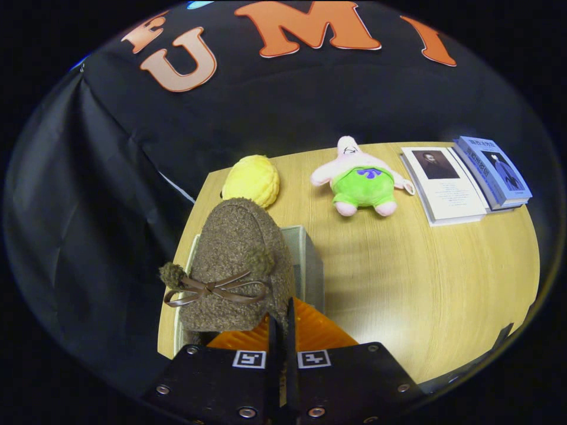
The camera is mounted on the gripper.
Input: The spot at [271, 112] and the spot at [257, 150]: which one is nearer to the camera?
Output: The spot at [271, 112]
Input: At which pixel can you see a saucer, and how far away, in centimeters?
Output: No saucer visible
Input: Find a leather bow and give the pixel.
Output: [210, 288]
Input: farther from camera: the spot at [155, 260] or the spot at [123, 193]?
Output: The spot at [155, 260]
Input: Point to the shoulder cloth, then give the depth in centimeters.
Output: Not in view
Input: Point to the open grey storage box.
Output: [307, 260]
